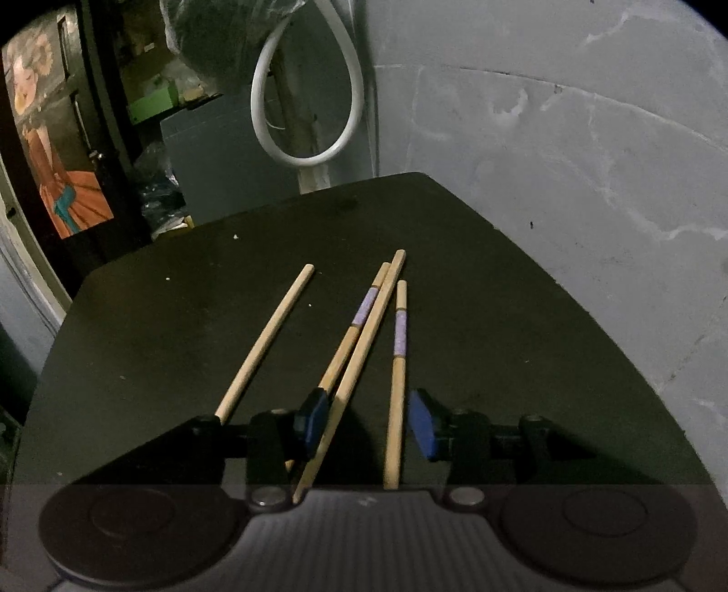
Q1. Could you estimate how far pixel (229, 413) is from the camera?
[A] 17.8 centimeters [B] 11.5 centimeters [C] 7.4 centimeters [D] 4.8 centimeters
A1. [A] 17.8 centimeters

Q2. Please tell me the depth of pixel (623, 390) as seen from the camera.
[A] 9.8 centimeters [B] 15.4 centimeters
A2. [B] 15.4 centimeters

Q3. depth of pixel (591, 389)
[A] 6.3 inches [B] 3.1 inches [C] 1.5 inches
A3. [A] 6.3 inches

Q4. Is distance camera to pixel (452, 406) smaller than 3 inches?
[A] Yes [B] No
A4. [B] No

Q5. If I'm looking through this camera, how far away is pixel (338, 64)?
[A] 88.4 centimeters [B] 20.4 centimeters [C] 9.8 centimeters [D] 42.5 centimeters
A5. [D] 42.5 centimeters

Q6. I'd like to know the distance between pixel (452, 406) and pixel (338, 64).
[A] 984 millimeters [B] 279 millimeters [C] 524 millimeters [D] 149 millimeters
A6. [C] 524 millimeters

